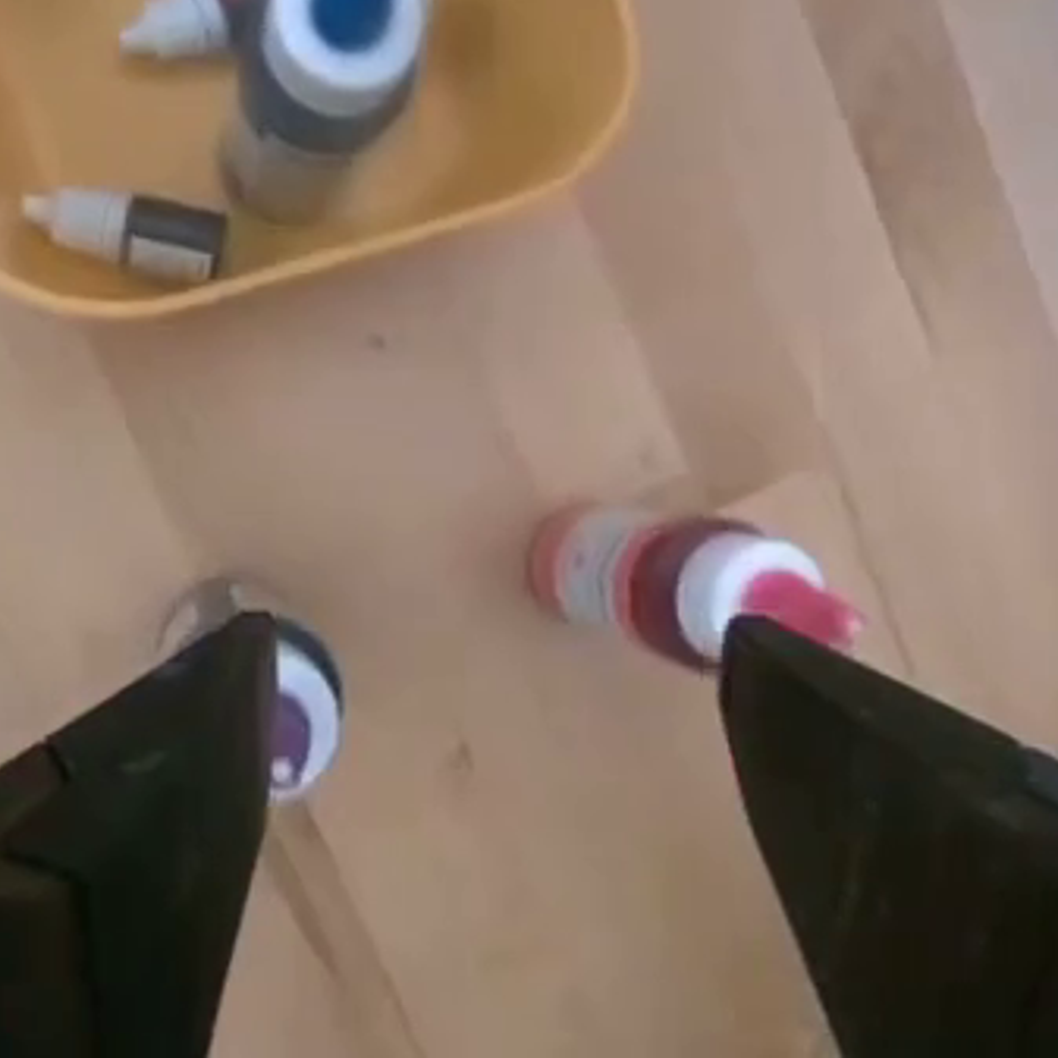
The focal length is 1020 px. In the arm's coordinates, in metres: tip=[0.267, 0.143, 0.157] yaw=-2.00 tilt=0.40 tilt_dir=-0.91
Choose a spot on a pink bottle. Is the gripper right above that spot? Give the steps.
Pink bottle: at (695, 591)
Where the gripper would land: (343, 559)
Offset right in the picture ≈ 0.061 m
Offset up in the picture ≈ -0.002 m
Picture right, in the arm's axes = (cos(yaw), sin(yaw)) = (cos(-2.00), sin(-2.00)) = (-0.416, -0.909)
Picture up, in the arm's axes = (-sin(yaw), cos(yaw)) = (0.909, -0.416)
Move = offset right × picture right + offset up × picture up = 0.061 × (-0.416, -0.909) + (-0.002) × (0.909, -0.416) = (-0.027, -0.055) m
Target = tip + move = (0.267, 0.143) + (-0.027, -0.055) = (0.240, 0.088) m
Length of the move = √((-0.027)² + (-0.055)²) = 0.061 m
Lined up (within 0.02 m)? 0.061 ≥ 0.02, so no
